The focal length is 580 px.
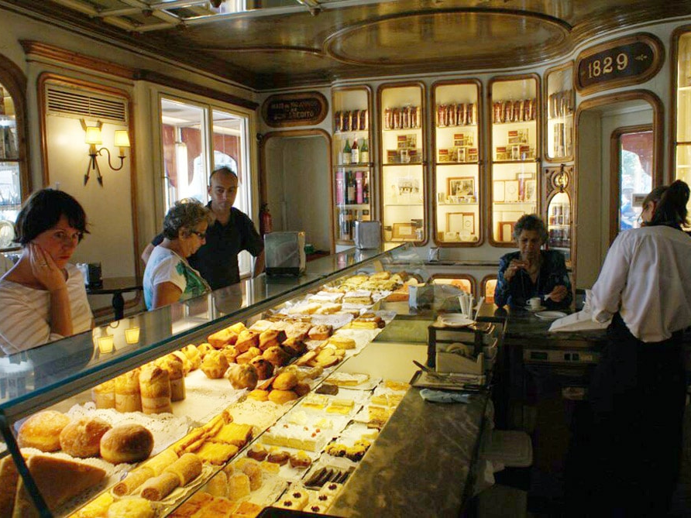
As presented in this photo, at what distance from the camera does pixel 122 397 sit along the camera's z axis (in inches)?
55.8

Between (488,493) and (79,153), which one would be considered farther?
(79,153)

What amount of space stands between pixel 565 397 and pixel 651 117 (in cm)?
364

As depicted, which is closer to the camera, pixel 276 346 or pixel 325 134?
pixel 276 346

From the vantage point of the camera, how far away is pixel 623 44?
197 inches

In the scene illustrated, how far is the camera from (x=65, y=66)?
4523 mm

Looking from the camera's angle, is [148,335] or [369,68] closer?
[148,335]

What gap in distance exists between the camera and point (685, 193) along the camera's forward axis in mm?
2841

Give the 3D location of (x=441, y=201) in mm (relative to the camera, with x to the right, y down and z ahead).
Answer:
(1111, -660, 6686)

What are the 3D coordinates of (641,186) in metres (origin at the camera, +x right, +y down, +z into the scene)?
(2.94, -0.72, 5.76)

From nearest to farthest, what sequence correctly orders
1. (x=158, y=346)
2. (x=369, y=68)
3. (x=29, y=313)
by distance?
(x=158, y=346) → (x=29, y=313) → (x=369, y=68)

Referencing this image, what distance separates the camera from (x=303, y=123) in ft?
23.4

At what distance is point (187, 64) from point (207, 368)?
4823mm

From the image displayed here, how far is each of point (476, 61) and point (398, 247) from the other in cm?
356

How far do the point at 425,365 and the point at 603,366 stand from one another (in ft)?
3.44

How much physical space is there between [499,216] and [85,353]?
19.2 feet

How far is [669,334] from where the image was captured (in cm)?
280

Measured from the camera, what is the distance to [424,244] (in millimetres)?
6714

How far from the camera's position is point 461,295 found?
3.30 m

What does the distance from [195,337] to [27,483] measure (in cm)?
53

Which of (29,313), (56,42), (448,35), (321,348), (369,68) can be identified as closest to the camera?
(29,313)

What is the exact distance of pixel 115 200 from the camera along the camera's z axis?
5081 millimetres

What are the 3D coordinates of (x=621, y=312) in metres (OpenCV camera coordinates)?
(1.38, 0.27, 2.90)
